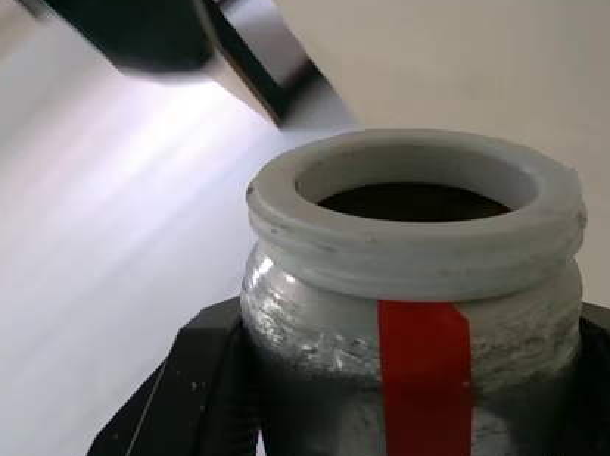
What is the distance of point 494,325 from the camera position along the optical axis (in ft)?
0.200

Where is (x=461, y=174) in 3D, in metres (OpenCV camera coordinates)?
(0.022, -0.007, 0.079)

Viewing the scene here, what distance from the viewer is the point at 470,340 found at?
0.061m

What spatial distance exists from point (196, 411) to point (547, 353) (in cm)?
4.1

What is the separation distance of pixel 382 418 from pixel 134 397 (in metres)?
0.029

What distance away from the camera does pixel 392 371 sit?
0.062 metres

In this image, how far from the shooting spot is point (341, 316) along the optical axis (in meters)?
0.064

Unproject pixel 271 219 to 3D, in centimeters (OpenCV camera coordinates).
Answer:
(-0.4, -0.1, 6.8)

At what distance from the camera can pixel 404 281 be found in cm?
6.1

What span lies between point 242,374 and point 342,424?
0.054ft

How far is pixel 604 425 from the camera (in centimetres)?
6.7

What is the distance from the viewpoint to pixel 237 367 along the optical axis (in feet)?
0.246

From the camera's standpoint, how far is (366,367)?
2.47 inches

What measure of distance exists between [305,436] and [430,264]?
0.095 feet

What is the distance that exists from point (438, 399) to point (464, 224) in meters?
0.020

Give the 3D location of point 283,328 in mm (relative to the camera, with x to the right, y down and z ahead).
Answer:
(-2, 12, 69)

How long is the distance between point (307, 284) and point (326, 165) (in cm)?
2.1

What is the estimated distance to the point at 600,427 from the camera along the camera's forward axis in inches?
2.69
